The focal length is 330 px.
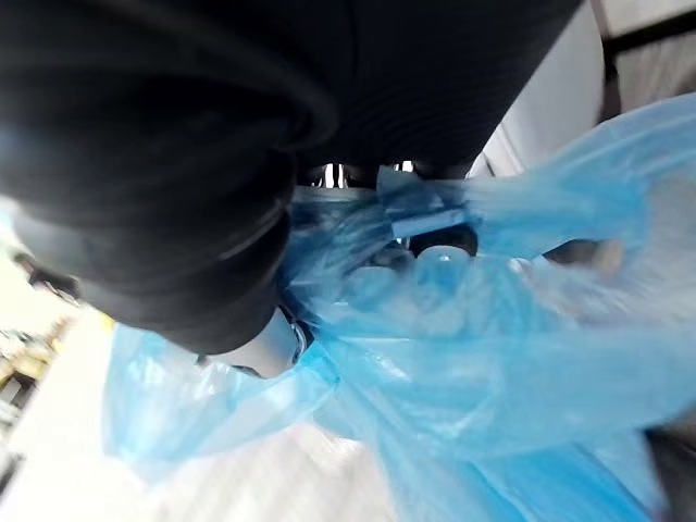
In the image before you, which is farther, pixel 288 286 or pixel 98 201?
pixel 288 286

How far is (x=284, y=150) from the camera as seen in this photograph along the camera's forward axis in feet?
0.197

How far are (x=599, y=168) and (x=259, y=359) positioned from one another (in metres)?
0.150

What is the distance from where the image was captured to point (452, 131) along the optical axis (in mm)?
73

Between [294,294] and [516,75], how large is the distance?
0.080m

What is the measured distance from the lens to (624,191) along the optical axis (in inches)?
5.42

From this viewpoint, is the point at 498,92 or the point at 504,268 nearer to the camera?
the point at 498,92

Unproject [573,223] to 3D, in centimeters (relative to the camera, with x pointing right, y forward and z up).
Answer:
(9.4, 13.1, 2.0)

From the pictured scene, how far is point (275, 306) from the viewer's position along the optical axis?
8.5 cm

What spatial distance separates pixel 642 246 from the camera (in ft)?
0.513

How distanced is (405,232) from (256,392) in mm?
89

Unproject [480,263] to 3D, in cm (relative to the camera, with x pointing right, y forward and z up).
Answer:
(5.7, 13.0, 0.4)

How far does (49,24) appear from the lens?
3.2cm

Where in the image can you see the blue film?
[489, 326]

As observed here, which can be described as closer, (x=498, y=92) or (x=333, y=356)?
(x=498, y=92)

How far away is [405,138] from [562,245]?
0.108 m

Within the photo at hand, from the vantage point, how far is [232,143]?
0.047m

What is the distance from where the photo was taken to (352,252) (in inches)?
4.16
